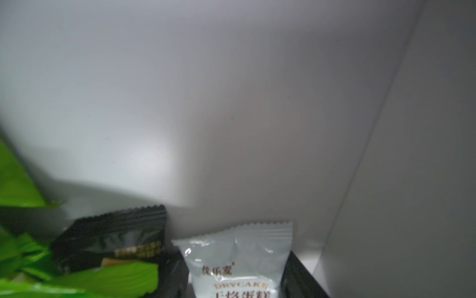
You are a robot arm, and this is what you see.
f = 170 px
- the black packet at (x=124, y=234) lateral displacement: Left by 4.9cm
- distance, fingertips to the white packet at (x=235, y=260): 1.3cm
